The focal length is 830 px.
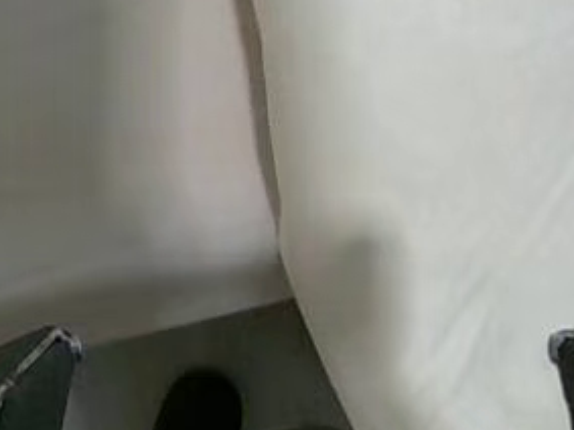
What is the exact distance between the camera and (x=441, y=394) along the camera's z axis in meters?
0.19

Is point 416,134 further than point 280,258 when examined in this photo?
No

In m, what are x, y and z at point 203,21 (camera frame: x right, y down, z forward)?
(-0.022, -0.050, 0.213)

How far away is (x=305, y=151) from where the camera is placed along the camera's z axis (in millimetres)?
188

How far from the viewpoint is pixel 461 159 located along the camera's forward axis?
18.4 cm

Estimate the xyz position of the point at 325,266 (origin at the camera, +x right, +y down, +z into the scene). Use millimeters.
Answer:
(8, 12, 188)

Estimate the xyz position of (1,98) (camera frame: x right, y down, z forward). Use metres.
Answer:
(-0.070, -0.029, 0.199)

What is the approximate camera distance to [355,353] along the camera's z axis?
0.19 m

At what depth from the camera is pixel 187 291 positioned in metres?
0.22

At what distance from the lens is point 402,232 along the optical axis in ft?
0.60

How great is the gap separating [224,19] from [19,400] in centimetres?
14.5

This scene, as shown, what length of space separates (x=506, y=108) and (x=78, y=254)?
109 millimetres

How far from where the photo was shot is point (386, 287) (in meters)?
0.18

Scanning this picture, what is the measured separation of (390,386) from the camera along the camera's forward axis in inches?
7.46

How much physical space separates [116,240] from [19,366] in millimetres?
119

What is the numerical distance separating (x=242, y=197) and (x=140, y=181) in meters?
0.03

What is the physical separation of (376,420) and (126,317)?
7.1cm

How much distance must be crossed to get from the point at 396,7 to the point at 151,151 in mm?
74

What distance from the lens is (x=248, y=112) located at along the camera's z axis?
0.22 m
